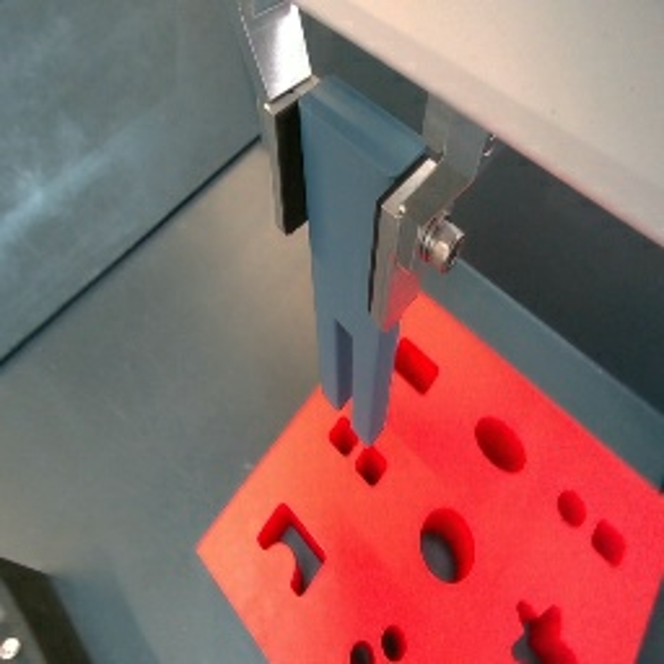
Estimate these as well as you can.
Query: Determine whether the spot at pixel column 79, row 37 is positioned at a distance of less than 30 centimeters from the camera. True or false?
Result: False
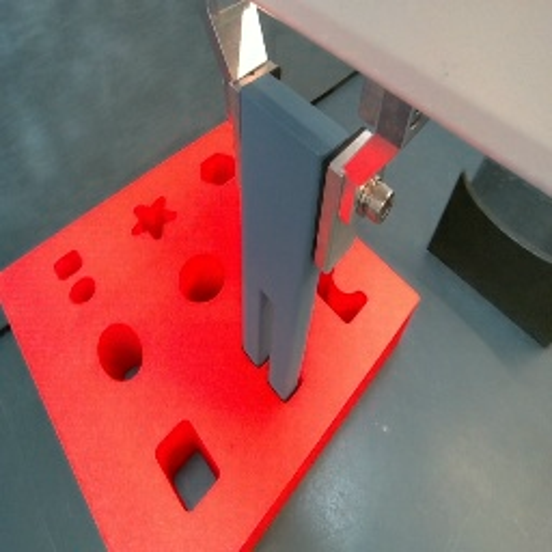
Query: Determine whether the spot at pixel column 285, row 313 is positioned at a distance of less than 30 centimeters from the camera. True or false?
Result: True
